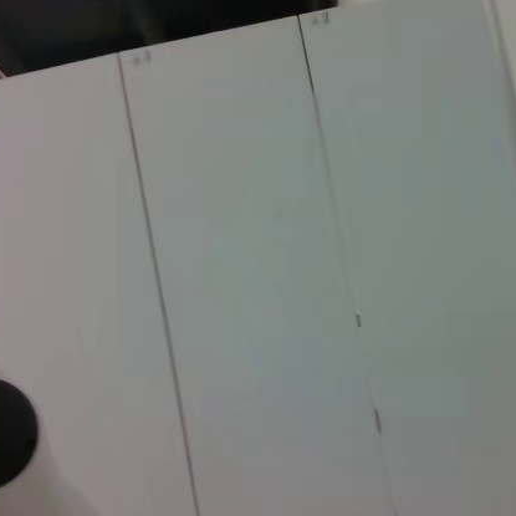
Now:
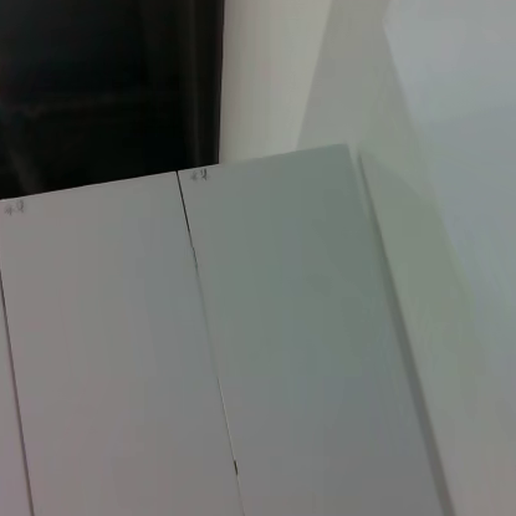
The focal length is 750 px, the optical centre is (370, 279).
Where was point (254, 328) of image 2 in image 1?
[377, 183]
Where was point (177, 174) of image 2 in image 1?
[298, 19]
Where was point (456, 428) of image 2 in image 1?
out of view
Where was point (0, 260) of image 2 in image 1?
[131, 113]
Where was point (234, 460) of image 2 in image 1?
[359, 312]
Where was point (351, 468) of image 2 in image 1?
[475, 324]
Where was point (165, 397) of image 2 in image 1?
[293, 250]
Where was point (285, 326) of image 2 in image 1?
[409, 180]
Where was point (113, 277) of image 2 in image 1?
[238, 130]
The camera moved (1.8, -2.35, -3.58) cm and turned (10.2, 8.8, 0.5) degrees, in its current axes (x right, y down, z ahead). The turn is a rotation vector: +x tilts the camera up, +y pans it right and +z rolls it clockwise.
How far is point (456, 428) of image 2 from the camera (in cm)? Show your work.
Match in image 1: out of view, so can't triangulate
Depth by eye ≈ 121.0 cm
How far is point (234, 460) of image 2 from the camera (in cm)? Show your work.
Match in image 1: (359, 312)
Lens distortion: small
With the camera's turn undone = (359, 312) rotated by (-10.2, -8.8, -0.5) degrees = (241, 451)
Shift in y = 451 - 460 = -9 px, too small to triangulate
Depth by eye ≈ 135.6 cm
